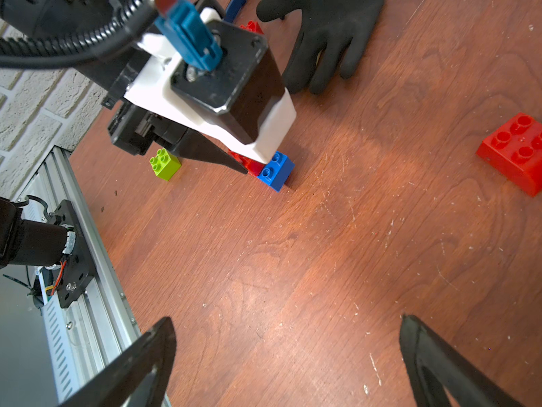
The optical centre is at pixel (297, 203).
### How far is the black knitted glove from the fingertips along the camera's axes (x right, y down, z forward)? Express x, y, z in metres as the signed offset from the fingertips to it.
(0.044, -0.219, 0.167)

